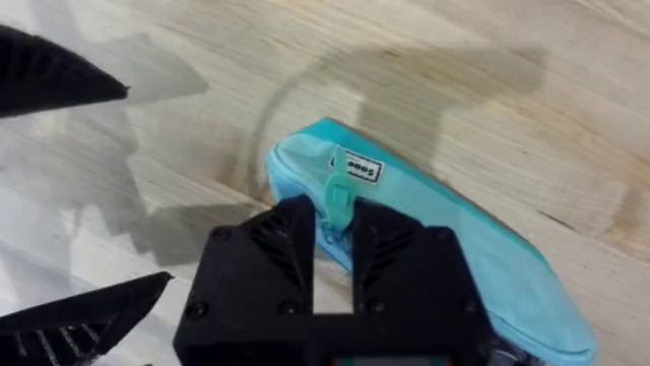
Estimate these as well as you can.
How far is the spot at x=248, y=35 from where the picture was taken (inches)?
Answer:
About 10.8 in
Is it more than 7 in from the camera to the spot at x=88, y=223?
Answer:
Yes
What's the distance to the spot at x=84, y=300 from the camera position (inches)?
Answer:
About 6.6 in
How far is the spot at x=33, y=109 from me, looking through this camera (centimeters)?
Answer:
About 17.8 cm
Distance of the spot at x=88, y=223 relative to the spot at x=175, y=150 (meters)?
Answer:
About 0.103 m
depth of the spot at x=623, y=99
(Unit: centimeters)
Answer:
About 25.8 cm
